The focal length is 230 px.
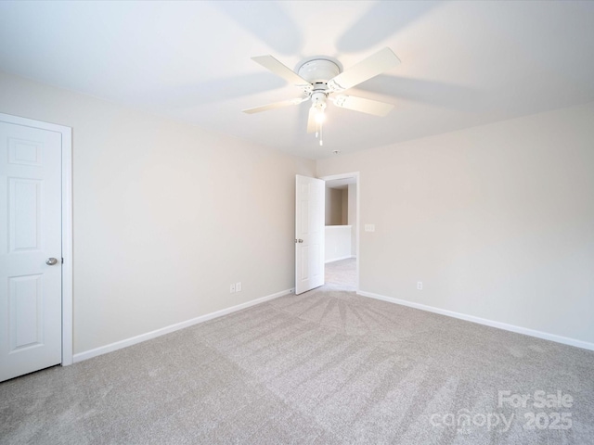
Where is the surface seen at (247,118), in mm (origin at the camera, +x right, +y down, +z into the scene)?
(-579, -1217, 2727)

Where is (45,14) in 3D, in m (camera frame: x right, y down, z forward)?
(-1.45, -1.20, 1.35)

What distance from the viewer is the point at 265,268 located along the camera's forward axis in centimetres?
384

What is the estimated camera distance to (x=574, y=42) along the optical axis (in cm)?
154

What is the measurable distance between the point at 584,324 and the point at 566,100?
90.5 inches

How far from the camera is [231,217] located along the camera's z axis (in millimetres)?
3357

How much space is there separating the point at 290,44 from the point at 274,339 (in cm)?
270

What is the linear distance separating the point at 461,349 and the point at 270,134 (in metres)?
3.37

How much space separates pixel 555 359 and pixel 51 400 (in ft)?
14.1

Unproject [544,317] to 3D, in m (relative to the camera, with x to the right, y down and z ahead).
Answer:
(2.78, 1.07, 2.63)

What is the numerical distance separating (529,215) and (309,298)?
3100mm

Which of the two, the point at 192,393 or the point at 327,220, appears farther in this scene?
the point at 327,220

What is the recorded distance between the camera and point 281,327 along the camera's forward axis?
2867 mm

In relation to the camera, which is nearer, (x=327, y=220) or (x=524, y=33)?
(x=524, y=33)

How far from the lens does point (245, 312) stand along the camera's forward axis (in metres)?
3.33

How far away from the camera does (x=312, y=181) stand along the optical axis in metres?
4.45

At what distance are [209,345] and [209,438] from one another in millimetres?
1128

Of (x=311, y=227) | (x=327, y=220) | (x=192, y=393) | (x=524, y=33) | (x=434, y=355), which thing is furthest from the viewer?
(x=327, y=220)

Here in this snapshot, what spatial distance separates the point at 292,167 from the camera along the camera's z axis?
168 inches

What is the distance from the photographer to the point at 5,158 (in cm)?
189

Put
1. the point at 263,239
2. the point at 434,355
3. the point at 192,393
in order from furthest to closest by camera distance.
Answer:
the point at 263,239 > the point at 434,355 > the point at 192,393

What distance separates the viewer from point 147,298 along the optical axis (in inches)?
103

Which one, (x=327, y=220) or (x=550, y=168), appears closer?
(x=550, y=168)
